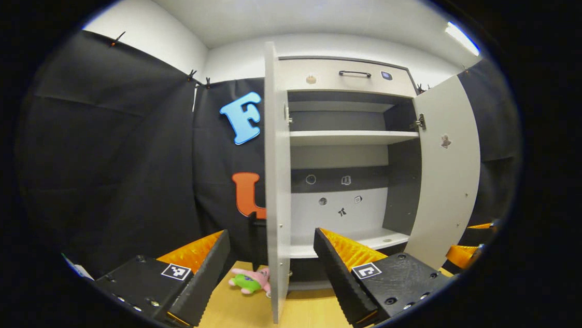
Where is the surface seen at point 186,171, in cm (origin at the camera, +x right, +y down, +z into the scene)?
(-57.1, 4.8, 78.4)

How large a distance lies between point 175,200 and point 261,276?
59.5 centimetres

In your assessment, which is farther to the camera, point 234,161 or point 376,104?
point 234,161

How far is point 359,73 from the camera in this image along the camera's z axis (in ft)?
1.385

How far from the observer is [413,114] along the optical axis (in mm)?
432

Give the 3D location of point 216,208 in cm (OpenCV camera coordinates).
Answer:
(-41.1, 28.8, 83.6)

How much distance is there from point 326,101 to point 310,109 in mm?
110

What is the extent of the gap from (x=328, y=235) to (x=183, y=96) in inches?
39.73

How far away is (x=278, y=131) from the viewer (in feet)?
0.756

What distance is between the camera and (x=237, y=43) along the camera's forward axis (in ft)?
3.999

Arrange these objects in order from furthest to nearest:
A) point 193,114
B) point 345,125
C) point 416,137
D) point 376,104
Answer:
point 193,114
point 345,125
point 376,104
point 416,137

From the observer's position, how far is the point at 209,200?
0.834 metres

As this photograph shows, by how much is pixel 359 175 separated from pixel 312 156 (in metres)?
0.231

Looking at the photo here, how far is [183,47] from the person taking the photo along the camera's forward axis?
34.72 inches

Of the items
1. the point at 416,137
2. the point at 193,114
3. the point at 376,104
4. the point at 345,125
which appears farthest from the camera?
the point at 193,114

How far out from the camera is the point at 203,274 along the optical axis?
0.069m

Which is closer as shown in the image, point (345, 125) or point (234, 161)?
point (345, 125)

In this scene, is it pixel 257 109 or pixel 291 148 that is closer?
pixel 291 148

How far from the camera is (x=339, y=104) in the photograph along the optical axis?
56.2 centimetres

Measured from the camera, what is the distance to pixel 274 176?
0.204m

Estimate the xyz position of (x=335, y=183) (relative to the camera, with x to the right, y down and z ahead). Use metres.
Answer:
(0.191, 0.097, 0.686)

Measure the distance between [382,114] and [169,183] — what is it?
109.6cm

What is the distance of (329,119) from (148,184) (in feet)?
2.851
